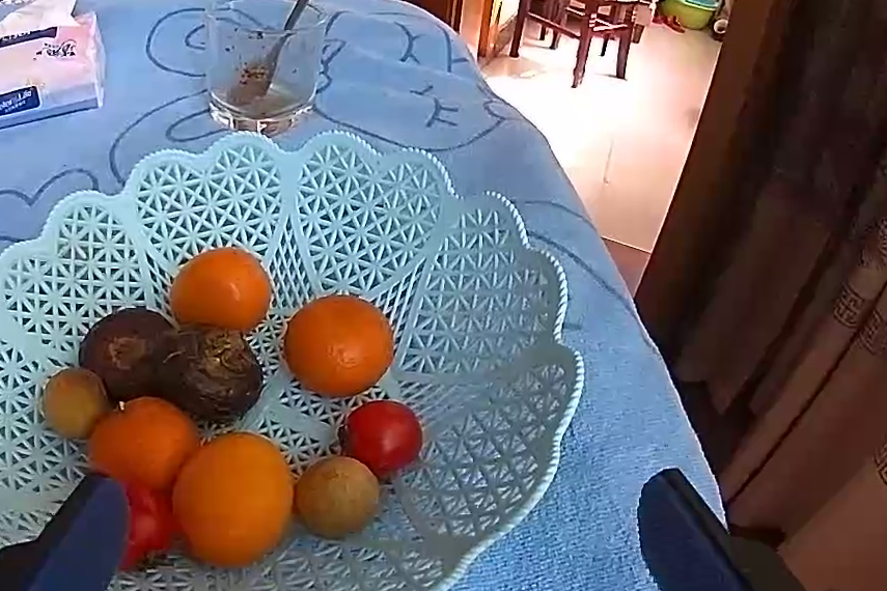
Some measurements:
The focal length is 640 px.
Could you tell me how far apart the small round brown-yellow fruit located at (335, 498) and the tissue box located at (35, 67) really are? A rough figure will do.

359 mm

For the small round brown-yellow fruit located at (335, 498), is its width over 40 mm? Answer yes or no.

no

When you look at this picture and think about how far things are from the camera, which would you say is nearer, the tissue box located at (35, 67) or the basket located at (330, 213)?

the basket

